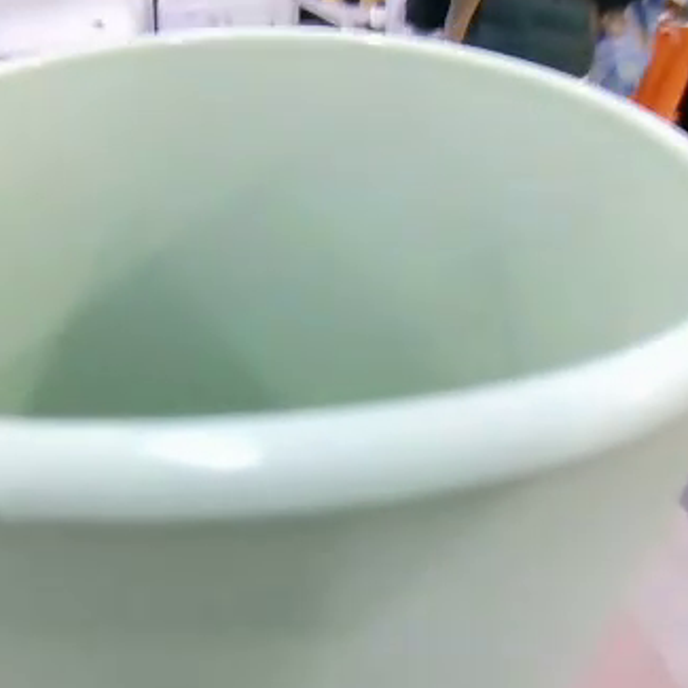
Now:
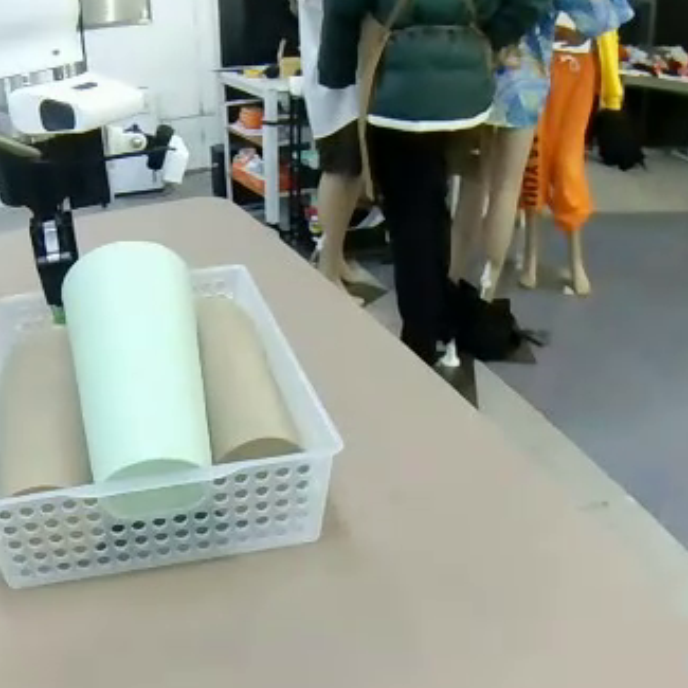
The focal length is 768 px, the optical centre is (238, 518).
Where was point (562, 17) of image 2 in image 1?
out of view
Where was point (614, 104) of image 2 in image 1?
out of view
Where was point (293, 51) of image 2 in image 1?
out of view
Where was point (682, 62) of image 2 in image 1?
out of view
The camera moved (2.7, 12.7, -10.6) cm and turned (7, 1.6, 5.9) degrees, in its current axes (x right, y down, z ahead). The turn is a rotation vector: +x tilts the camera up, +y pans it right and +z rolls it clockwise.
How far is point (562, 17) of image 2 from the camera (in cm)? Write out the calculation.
Same point in image 1: out of view, so can't triangulate
Estimated depth ≈ 167.2 cm
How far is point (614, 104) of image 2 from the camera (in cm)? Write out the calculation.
Same point in image 1: out of view, so can't triangulate
Estimated depth ≈ 222.9 cm
